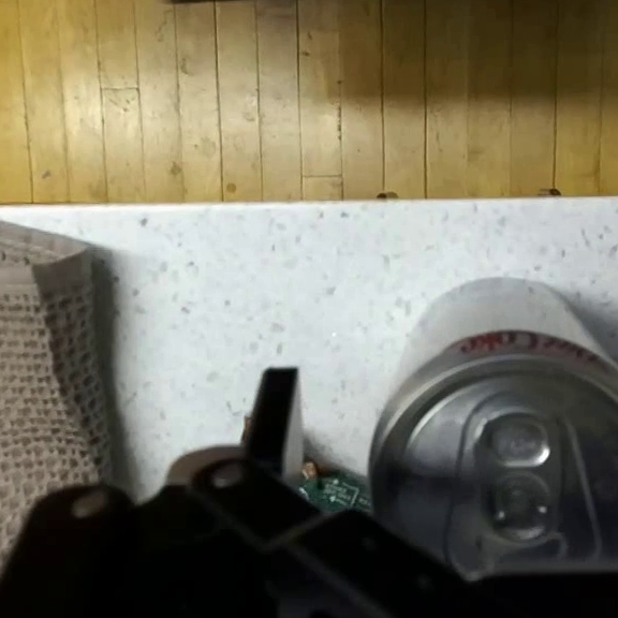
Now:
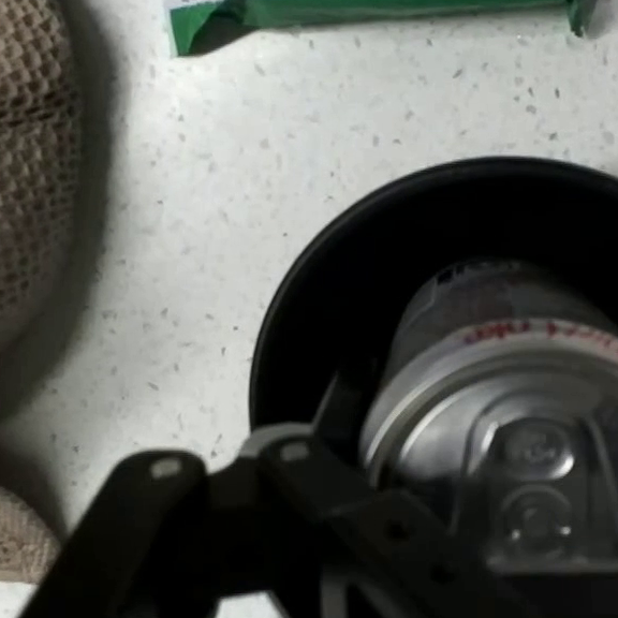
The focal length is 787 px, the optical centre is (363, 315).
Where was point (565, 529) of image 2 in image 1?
moved
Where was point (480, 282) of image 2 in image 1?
moved
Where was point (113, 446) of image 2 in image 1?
out of view
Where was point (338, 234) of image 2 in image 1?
out of view
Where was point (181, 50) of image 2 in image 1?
hidden
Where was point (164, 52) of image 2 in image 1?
hidden
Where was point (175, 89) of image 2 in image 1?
hidden
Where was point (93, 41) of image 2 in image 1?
hidden
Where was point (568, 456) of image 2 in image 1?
moved
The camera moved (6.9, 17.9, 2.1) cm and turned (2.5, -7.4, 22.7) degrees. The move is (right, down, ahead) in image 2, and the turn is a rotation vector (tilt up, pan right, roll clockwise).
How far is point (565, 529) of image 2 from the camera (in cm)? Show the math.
Match in image 1: it moved, so can't triangulate
Estimated depth ≈ 12.3 cm
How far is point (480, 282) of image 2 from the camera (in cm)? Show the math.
Match in image 1: it moved, so can't triangulate
Estimated depth ≈ 16.2 cm
